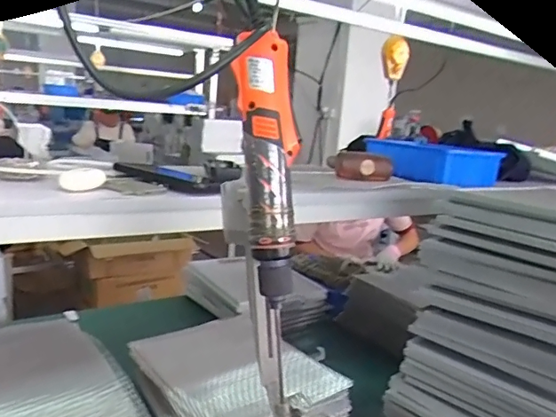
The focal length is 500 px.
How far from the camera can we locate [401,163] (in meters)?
1.040

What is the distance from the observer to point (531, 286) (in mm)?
628

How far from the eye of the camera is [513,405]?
66.0 centimetres

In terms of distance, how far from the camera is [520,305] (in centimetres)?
64.4

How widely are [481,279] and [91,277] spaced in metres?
2.463

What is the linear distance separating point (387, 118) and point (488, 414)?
3.294ft

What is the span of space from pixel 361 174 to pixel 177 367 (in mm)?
591

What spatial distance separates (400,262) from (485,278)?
47.62 inches

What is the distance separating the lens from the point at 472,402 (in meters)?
0.702

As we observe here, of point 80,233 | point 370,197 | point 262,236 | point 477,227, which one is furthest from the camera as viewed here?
point 370,197

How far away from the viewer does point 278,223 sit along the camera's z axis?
39.4 cm

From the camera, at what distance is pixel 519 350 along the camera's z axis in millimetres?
654

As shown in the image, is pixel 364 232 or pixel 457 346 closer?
pixel 457 346

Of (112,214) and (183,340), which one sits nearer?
(112,214)

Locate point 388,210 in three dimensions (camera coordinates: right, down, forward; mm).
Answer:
(207, 4, 946)

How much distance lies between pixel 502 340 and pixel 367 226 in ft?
4.486

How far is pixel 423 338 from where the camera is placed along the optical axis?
2.497ft

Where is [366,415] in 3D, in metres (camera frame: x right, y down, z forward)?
(0.210, 0.492, 1.198)

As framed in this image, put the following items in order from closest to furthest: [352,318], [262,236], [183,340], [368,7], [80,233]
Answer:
[262,236]
[80,233]
[183,340]
[352,318]
[368,7]

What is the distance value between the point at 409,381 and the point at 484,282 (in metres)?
0.209

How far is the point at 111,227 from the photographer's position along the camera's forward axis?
631 mm

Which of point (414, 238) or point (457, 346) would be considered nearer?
point (457, 346)

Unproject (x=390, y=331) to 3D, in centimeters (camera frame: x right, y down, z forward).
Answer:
(25.5, 28.0, 114.8)
